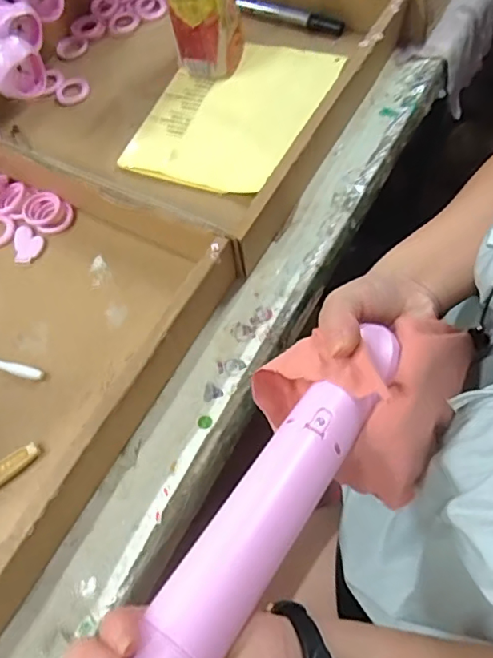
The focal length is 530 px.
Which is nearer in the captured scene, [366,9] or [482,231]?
[482,231]

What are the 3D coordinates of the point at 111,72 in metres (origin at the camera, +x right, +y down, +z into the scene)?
(-0.152, -0.289, 0.599)

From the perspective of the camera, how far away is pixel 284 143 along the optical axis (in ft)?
1.79

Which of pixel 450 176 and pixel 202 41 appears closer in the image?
pixel 202 41

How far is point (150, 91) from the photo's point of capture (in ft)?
1.90

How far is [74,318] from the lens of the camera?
0.46m

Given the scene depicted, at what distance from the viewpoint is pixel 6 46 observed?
0.45m

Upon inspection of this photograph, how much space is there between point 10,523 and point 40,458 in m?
0.05

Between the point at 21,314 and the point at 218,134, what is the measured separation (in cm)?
25.7

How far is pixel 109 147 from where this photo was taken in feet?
1.80

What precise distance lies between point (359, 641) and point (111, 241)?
0.37 m

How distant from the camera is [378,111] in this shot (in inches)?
21.30

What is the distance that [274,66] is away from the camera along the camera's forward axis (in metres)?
0.57

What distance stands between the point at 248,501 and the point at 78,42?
23.58 inches

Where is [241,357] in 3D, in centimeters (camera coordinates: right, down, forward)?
(-0.4, 2.3, 43.3)

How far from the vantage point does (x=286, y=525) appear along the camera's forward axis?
0.826ft

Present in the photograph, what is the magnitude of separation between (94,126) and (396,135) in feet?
1.03

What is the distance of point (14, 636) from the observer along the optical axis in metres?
0.36

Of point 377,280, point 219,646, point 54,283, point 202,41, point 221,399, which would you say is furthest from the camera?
point 202,41

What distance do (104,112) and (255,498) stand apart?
47.4 cm

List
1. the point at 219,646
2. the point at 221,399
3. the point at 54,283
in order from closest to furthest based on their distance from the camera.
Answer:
the point at 219,646 → the point at 221,399 → the point at 54,283

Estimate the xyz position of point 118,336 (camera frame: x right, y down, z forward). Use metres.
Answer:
(-0.107, 0.006, 0.447)

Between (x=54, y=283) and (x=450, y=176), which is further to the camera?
(x=450, y=176)
